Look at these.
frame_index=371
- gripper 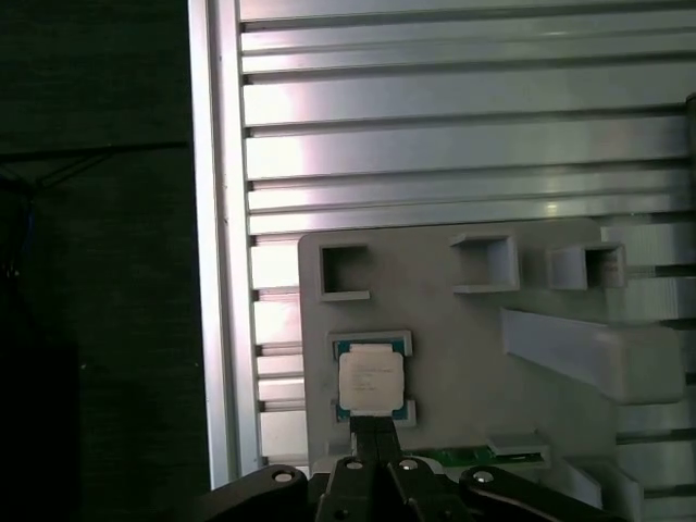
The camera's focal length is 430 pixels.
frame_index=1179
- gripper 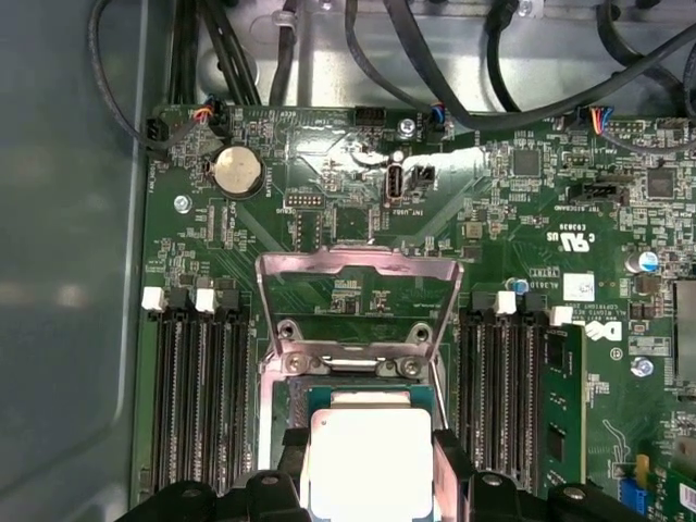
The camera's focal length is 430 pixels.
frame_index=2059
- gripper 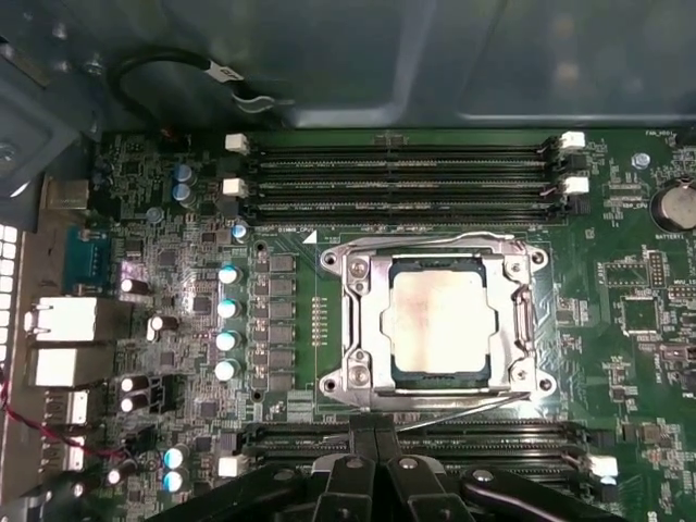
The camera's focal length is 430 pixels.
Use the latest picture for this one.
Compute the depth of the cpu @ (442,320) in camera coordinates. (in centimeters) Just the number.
18.4
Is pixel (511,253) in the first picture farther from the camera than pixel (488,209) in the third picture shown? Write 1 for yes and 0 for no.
1
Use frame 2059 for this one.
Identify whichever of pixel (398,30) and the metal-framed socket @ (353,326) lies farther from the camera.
metal-framed socket @ (353,326)
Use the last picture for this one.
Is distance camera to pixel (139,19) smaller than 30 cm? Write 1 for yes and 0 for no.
1
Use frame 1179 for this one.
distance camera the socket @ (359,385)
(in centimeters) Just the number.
15.7
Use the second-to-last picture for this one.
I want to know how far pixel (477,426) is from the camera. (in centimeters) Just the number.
17.5
